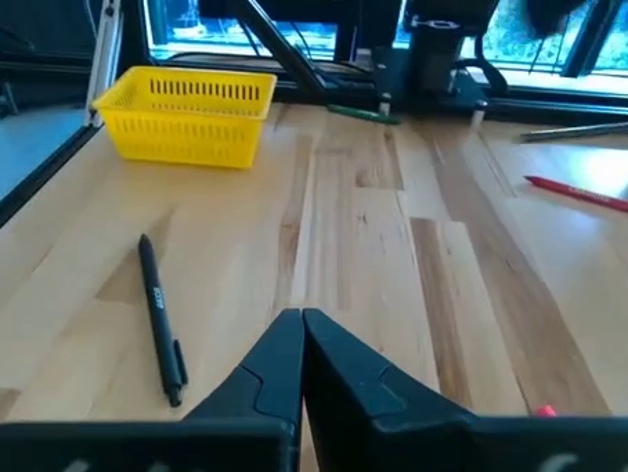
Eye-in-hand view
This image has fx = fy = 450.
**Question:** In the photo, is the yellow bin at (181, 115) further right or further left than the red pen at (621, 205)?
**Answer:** left

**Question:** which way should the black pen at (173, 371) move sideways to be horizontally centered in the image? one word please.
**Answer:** right

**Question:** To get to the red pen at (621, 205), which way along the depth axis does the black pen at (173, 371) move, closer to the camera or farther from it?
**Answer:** farther

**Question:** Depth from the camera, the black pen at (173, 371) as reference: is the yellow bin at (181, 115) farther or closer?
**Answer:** farther

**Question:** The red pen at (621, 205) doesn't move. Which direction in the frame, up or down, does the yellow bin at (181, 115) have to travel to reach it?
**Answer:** down

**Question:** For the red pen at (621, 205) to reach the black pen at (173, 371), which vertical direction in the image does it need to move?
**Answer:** down

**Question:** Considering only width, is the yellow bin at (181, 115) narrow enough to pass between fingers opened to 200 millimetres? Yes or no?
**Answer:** Yes.

